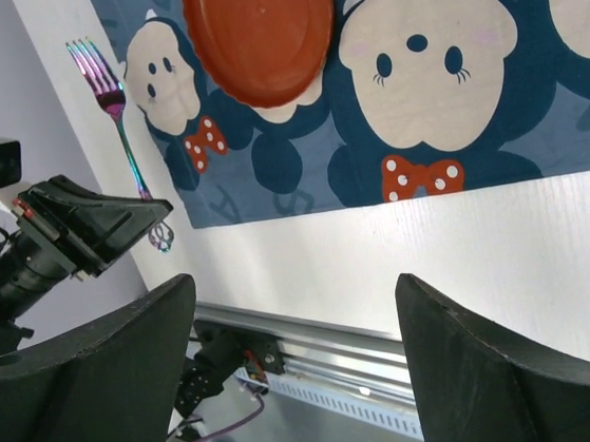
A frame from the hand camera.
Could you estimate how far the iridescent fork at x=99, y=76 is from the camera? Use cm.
approx. 37.1 cm

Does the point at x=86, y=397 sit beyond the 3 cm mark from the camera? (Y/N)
Y

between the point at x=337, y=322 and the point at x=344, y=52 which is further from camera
the point at x=337, y=322

